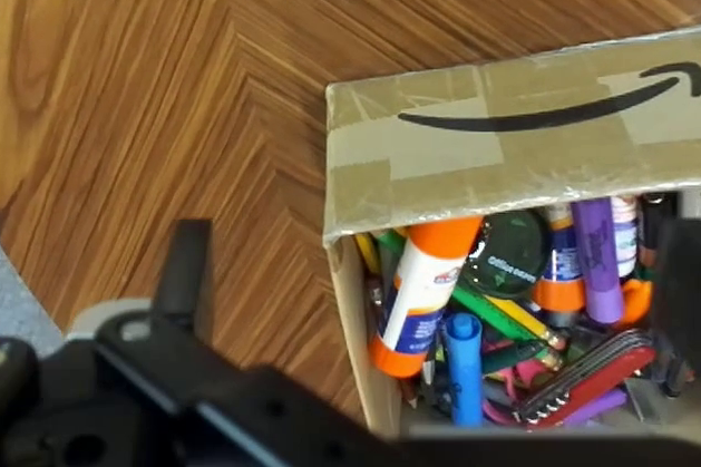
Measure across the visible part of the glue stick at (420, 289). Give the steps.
Physical size ≈ 2.6 cm
Edge pixels: (393, 278), (448, 301)
Size in the image = √((448 − 393)² + (301 − 278)²) = 60 px
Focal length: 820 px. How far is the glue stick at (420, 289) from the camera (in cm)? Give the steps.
Depth = focal length × physical size / size in the image = 820 × 2.6 / 60 = 35.5 cm
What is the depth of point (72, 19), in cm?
38.4
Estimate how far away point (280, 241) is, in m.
0.472
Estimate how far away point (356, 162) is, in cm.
35.0
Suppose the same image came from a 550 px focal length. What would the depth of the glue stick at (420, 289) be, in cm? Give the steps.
Depth = focal length × physical size / size in the image = 550 × 2.6 / 60 = 23.8 cm
